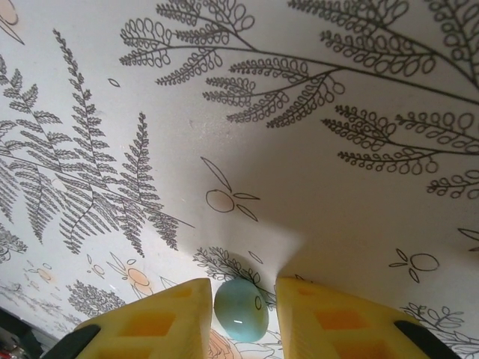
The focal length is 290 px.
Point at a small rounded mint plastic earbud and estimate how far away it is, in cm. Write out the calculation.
Location: (241, 309)
Opposite edges: (225, 282), (258, 339)
Size in pixels = √((258 − 225)² + (339 − 282)²) = 66 px
Physical size ≈ 2.2 cm
Depth = focal length × physical size ÷ size in pixels = 290 × 2.2 ÷ 66 = 9.7 cm
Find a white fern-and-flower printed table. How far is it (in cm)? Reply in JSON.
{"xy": [337, 164], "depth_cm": 6.3}
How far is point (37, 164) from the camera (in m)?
0.107
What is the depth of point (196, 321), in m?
0.068
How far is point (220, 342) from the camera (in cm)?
12.8
